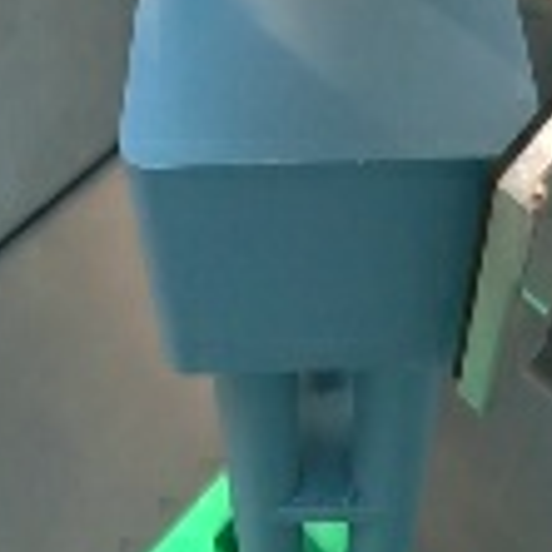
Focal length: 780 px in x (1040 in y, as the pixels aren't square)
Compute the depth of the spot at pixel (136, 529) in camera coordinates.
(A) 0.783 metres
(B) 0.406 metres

(B) 0.406 metres

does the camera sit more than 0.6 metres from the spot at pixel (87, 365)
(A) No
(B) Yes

(A) No

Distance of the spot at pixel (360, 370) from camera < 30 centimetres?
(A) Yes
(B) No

(A) Yes

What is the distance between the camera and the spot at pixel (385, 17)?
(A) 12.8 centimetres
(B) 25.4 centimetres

(A) 12.8 centimetres

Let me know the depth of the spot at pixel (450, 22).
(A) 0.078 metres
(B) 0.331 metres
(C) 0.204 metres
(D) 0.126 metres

(D) 0.126 metres

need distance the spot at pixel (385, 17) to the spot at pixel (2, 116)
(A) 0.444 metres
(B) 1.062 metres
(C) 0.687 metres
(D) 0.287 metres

(A) 0.444 metres

